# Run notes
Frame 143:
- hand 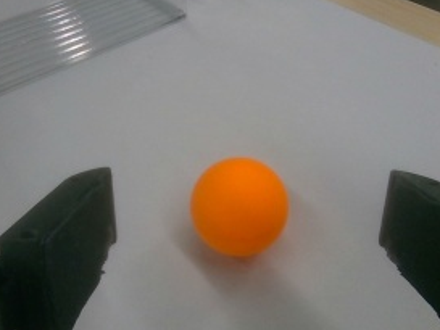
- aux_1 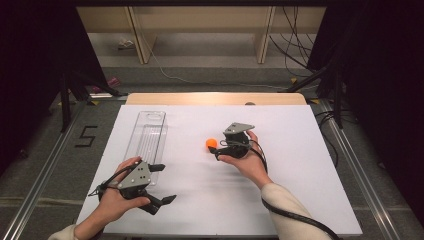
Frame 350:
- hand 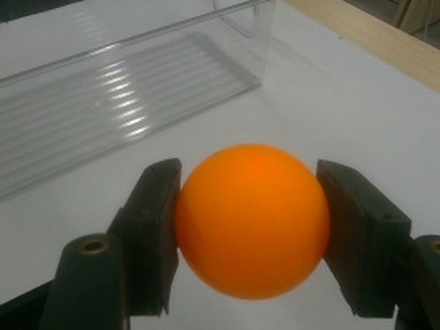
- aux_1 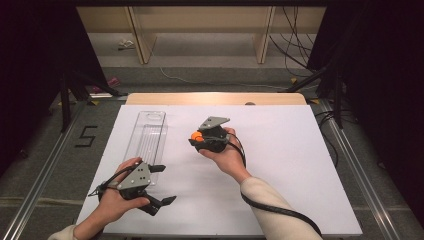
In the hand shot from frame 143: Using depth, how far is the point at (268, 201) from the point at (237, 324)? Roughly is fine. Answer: approximately 2 inches
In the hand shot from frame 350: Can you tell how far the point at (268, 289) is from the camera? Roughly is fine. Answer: approximately 3 inches
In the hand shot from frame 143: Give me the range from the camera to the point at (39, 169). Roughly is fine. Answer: approximately 7 inches
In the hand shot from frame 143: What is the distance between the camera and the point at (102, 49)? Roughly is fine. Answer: approximately 10 inches
